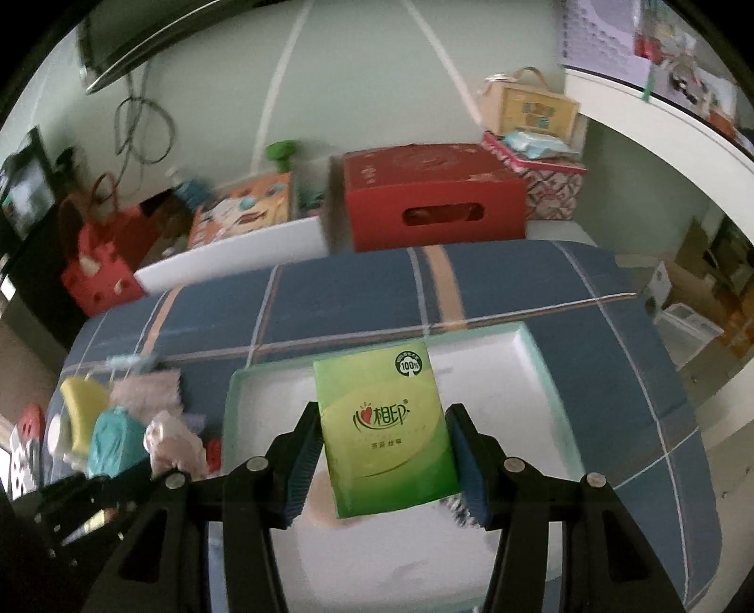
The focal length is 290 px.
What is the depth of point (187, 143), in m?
0.481
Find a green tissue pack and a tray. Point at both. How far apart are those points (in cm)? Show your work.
Green tissue pack: pixel (384, 429), depth ≈ 9.9 cm
Tray: pixel (546, 377), depth ≈ 22.8 cm
Gap in the image plane ≈ 14.7 cm
Depth gap = 22.8 − 9.9 = 12.9 cm
Straight-line distance = √(gap in the image plane² + depth gap²) = √(14.7² + 12.9²) = 19.6 cm
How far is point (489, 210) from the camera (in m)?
0.465
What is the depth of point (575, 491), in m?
0.062
